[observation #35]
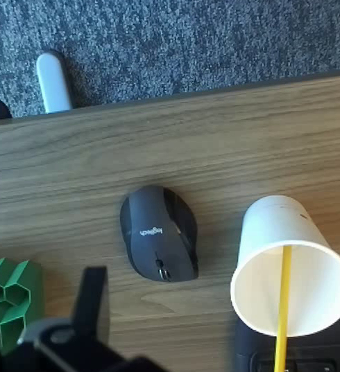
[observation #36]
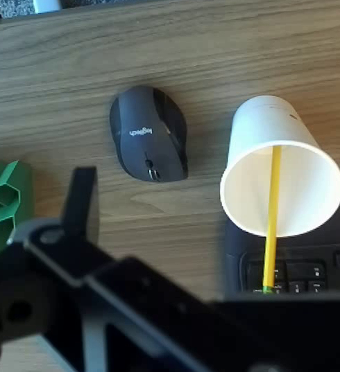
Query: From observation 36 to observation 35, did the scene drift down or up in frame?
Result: down
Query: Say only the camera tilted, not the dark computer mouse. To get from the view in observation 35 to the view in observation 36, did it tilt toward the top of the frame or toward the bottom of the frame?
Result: toward the bottom of the frame
